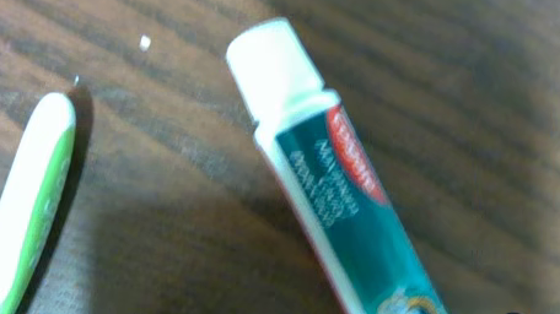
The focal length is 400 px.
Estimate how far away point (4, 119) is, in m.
0.096
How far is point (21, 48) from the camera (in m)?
0.097
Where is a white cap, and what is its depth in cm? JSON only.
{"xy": [269, 61], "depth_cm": 8.8}
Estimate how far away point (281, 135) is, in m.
0.086
